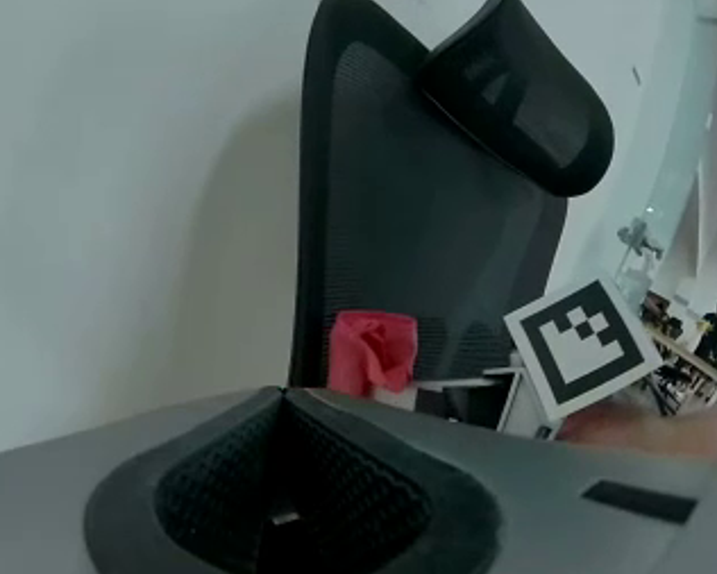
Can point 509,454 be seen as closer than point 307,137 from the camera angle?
Yes

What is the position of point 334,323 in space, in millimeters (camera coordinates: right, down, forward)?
(-19, 31, 289)

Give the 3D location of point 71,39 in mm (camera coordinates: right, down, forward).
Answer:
(-243, -211, 179)

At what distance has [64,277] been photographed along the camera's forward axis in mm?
279

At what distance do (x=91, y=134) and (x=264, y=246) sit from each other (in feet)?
0.73

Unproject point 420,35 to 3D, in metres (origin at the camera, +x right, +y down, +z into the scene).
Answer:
(0.093, -0.307, 0.362)

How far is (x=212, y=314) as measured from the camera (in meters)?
0.39

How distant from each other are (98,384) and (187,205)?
0.853ft

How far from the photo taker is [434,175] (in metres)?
0.34

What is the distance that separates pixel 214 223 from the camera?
1.120ft

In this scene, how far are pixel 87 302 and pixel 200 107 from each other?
0.25 m

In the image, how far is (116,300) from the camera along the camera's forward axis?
322 mm

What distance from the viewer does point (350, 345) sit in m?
0.28

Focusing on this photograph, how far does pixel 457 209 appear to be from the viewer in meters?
0.37

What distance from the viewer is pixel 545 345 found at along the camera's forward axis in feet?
0.61

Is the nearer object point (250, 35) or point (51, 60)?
point (51, 60)

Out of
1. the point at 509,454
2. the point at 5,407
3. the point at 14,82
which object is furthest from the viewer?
the point at 5,407

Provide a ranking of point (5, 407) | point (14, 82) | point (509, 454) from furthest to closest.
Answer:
point (5, 407)
point (14, 82)
point (509, 454)

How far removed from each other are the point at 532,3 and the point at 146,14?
22.83 inches

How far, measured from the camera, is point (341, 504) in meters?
0.09

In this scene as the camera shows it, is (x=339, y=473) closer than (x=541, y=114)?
Yes

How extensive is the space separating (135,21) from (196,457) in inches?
13.42

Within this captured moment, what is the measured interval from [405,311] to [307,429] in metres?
0.27
